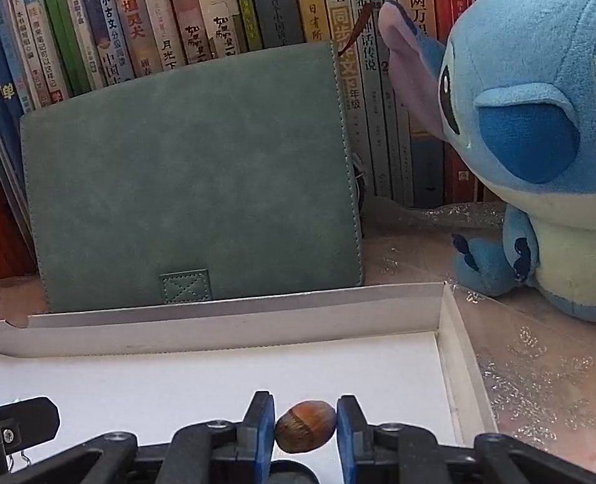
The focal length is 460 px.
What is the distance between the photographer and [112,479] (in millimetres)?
69

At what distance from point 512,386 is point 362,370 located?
3.01 inches

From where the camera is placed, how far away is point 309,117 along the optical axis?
255 millimetres

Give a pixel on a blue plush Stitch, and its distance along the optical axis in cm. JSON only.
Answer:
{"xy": [590, 143], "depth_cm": 15.1}

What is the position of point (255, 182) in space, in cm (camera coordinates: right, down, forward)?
(-2.4, -3.4, 26.1)

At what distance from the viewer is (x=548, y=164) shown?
167 mm

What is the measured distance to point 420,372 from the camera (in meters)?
0.218

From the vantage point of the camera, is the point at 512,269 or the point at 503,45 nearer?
the point at 503,45

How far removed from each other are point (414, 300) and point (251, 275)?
0.095 m

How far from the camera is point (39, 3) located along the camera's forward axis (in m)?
0.253

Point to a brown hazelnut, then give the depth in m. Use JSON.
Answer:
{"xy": [306, 425], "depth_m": 0.134}

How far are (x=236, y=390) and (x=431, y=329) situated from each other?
107 mm

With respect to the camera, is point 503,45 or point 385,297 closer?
point 503,45

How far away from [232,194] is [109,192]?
0.079m

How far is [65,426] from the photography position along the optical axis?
8.65 inches

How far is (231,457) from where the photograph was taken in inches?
3.44

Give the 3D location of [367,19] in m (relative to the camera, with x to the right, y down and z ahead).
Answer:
(0.043, -0.144, 0.273)

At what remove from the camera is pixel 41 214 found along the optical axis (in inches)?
10.89

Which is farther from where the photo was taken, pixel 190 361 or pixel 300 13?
pixel 300 13
